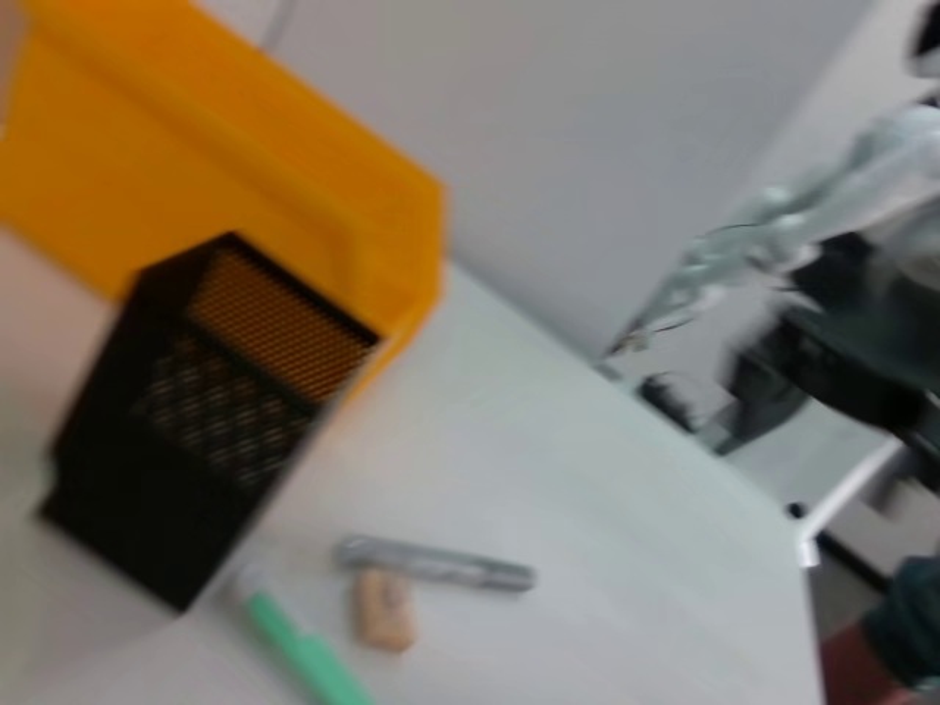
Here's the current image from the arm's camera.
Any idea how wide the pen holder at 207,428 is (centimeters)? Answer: Probably around 7.0 cm.
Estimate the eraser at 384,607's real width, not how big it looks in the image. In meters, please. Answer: About 0.025 m.
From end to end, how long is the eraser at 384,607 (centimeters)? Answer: My estimate is 3.5 cm.
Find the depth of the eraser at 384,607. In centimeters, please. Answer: It's about 37.4 cm away.
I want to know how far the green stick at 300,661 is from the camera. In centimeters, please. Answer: The camera is 33.1 cm from the green stick at 300,661.
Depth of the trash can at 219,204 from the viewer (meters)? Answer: Depth: 0.407 m.
